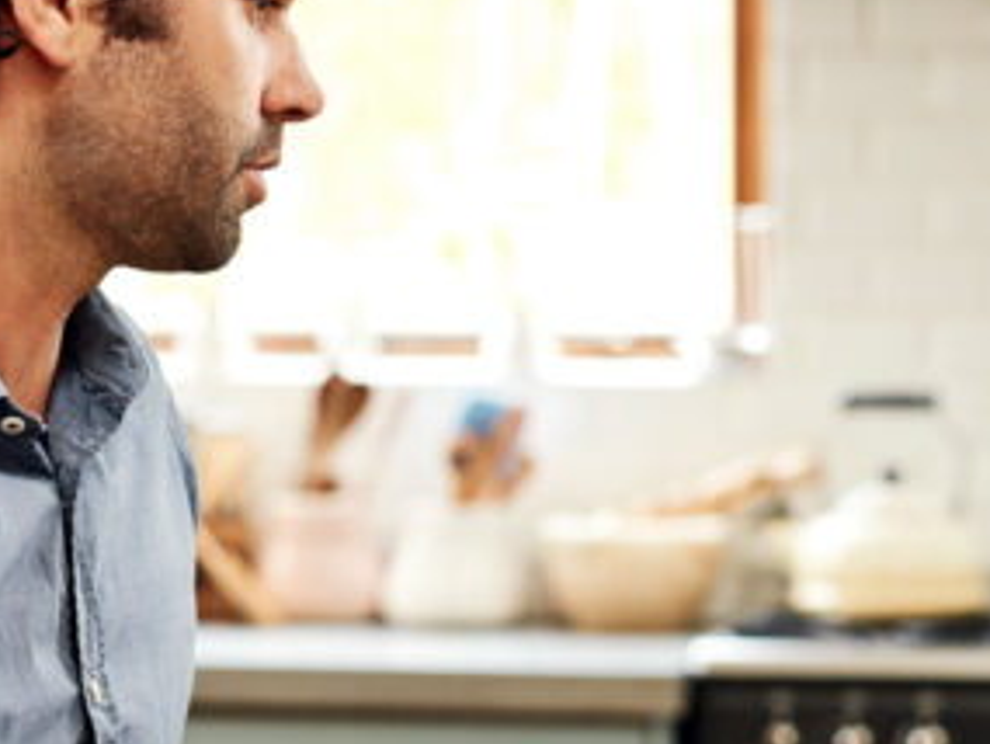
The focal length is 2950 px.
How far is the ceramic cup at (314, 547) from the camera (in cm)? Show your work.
Edge pixels: (321, 492), (321, 622)
True size ≈ 19.3 cm
Apparent size = 622 − 492 = 130 px
Distance = focal length × true size ÷ apparent size = 2950 × 19.3 ÷ 130 = 438.0 cm
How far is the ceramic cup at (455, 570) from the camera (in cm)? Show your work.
Edge pixels: (384, 573), (529, 573)
True size ≈ 21.4 cm
Apparent size = 529 − 384 = 145 px
Distance = focal length × true size ÷ apparent size = 2950 × 21.4 ÷ 145 = 435.4 cm
